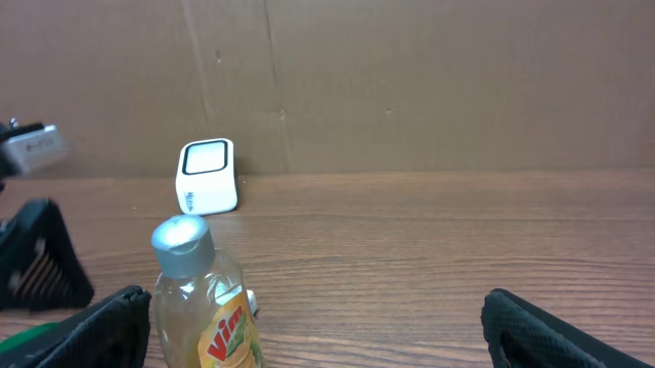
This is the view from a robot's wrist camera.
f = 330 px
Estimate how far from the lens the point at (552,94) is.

Approximately 53.0 centimetres

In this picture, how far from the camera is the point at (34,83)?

Approximately 66.7 centimetres

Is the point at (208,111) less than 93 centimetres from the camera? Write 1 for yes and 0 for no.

1

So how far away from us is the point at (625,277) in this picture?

Approximately 34.2 centimetres

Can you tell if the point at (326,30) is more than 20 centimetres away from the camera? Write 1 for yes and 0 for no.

1

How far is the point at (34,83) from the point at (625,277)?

Approximately 100.5 centimetres

